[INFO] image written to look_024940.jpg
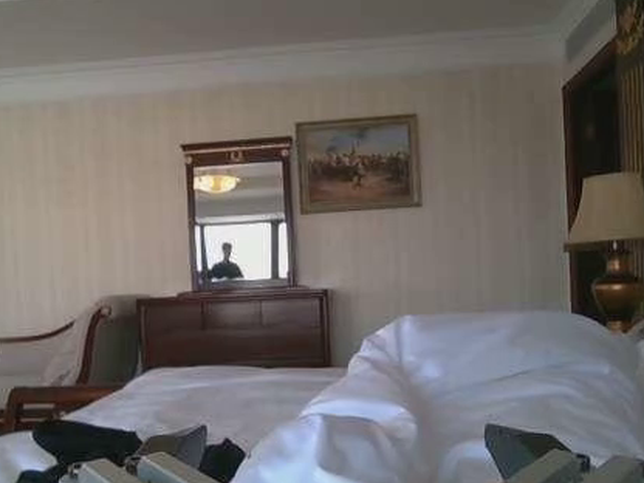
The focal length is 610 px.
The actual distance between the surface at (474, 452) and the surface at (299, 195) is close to 3.51 m.
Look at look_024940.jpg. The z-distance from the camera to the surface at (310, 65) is 4.17 m.
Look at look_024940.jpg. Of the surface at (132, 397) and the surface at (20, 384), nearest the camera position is the surface at (132, 397).
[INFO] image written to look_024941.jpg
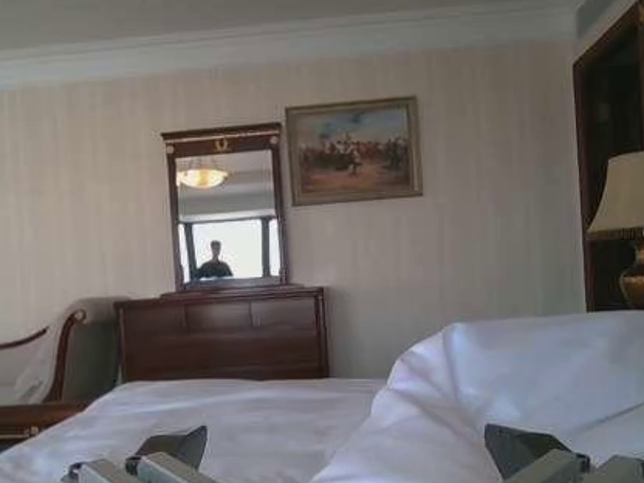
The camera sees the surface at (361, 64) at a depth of 3.83 m.
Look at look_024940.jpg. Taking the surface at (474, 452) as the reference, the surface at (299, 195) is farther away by 3.45 m.
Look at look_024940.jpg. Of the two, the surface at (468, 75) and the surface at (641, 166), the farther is the surface at (468, 75).
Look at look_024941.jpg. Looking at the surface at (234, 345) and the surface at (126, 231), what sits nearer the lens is the surface at (234, 345).
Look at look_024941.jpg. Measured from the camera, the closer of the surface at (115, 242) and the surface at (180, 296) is the surface at (180, 296).
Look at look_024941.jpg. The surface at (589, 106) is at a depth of 3.60 m.
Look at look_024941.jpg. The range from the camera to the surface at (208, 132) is 3.78 m.
